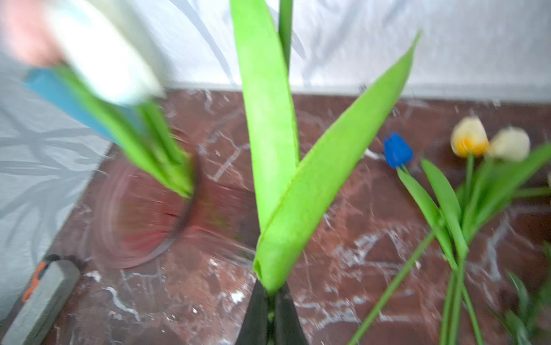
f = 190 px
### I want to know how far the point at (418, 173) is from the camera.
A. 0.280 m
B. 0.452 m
A

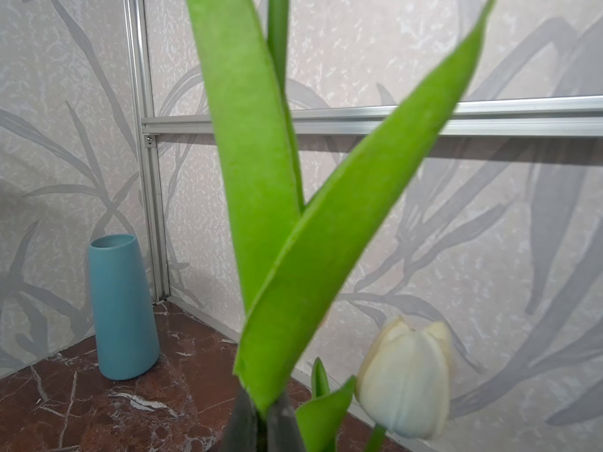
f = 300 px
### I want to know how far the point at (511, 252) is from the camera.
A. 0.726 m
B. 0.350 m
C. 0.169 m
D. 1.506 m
B

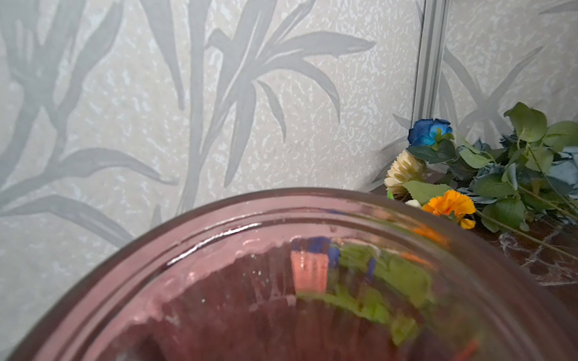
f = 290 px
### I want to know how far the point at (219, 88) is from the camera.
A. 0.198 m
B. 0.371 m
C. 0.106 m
B

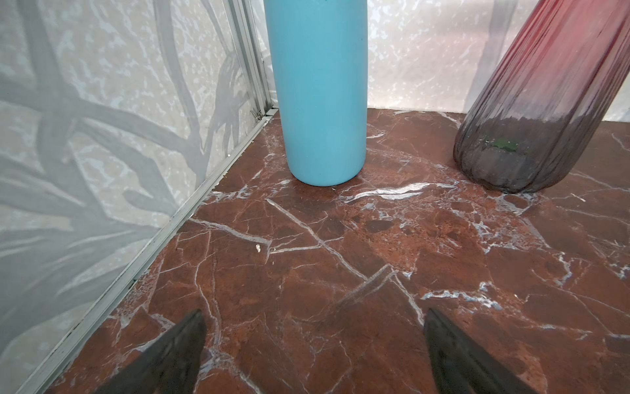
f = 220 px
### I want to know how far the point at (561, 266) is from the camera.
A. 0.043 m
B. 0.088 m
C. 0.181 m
C

